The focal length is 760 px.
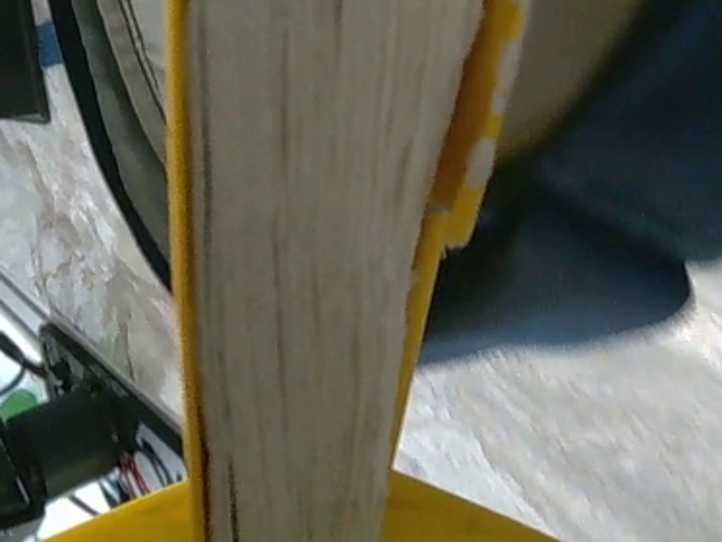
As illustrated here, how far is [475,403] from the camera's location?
274 millimetres

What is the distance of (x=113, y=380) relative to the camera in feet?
1.62

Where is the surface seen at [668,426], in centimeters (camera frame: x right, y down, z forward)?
(8.6, 4.3, 22.5)

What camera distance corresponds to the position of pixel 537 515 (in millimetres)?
269

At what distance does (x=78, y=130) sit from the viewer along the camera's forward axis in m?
0.43

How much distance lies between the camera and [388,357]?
60 mm

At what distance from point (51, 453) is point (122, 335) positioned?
84mm

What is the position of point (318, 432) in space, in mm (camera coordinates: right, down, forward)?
(-3, 12, 58)

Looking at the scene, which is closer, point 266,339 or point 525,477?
point 266,339

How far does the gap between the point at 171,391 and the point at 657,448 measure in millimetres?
290

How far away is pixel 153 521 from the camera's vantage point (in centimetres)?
7.6

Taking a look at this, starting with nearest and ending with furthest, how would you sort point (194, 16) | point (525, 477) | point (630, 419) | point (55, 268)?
point (194, 16), point (630, 419), point (525, 477), point (55, 268)

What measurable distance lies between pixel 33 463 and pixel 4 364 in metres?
0.26

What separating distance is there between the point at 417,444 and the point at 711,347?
12.5 centimetres

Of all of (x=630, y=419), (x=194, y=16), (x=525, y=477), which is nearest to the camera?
(x=194, y=16)

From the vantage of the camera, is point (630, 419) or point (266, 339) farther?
point (630, 419)

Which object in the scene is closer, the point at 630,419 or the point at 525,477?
the point at 630,419

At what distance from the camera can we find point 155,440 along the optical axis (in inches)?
18.00

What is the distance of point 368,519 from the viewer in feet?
0.21

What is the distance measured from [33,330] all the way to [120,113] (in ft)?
1.20

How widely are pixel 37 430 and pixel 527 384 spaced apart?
32.9cm

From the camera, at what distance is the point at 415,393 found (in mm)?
293

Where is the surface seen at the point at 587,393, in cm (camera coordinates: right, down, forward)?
(6.8, 3.7, 24.1)
